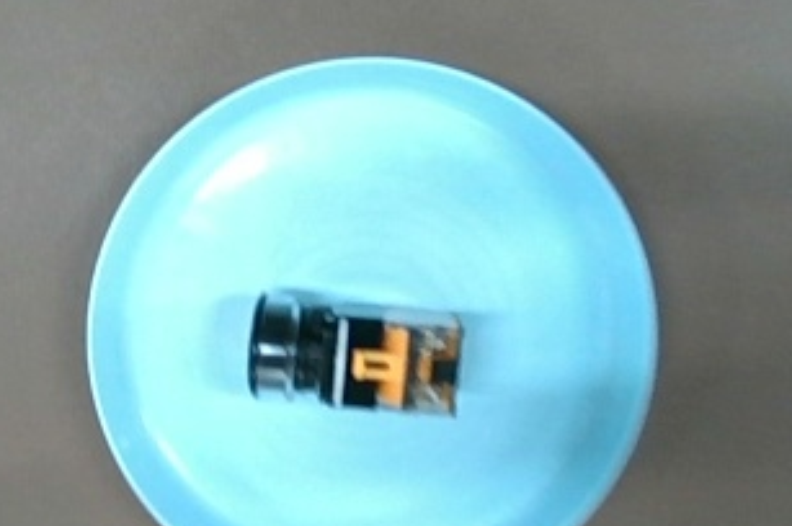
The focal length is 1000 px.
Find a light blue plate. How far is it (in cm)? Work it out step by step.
Pixel: (357, 179)
Opposite edges: (89, 337), (656, 337)
Size in pixels = 656 - 89 = 567 px
Physical size ≈ 18.7 cm
Distance from the camera = focal length * physical size / size in pixels = 1000 * 18.7 / 567 = 33.0 cm
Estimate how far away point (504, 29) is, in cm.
32.3
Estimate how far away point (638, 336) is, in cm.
32.8
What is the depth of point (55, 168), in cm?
33.8
